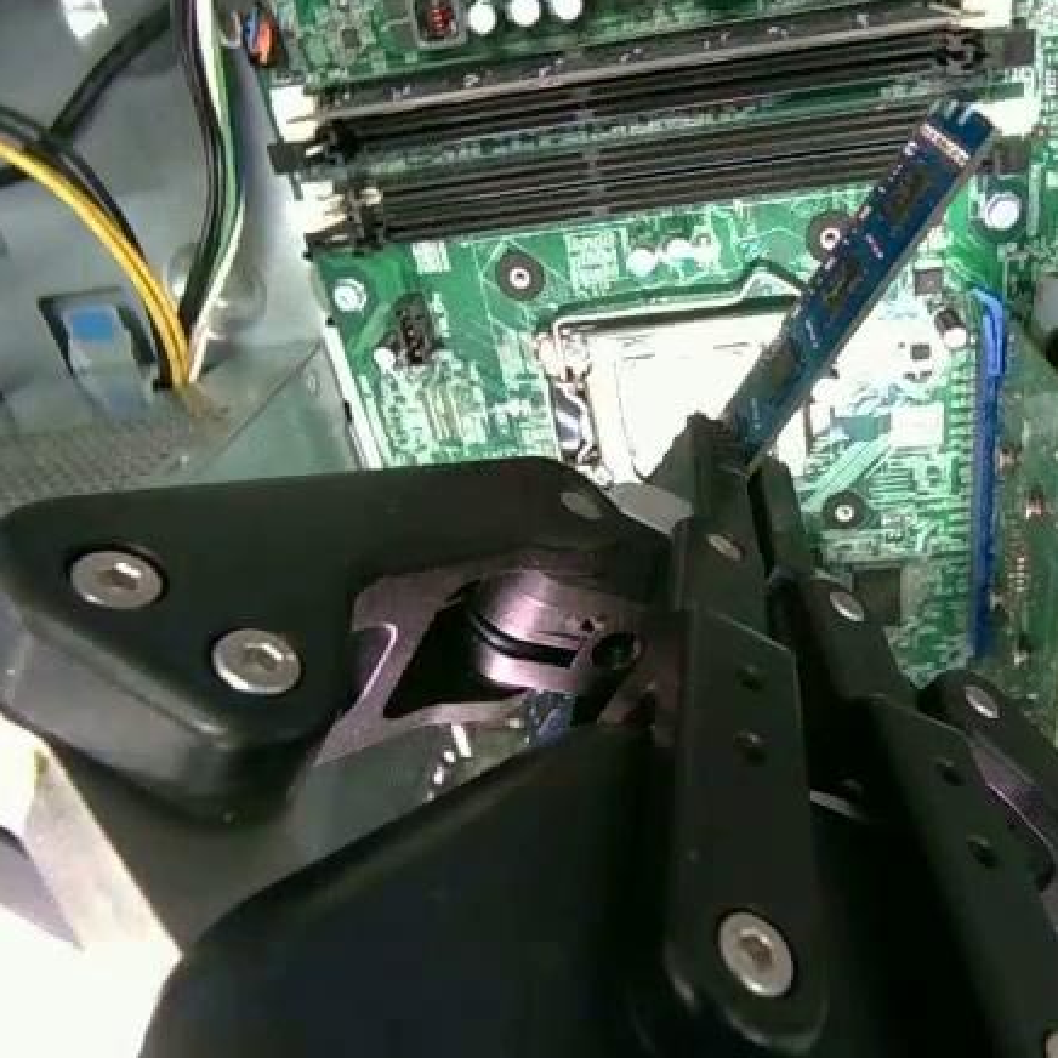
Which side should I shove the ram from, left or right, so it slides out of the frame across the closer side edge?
Left.
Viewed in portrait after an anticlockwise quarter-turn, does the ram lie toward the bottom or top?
Top.
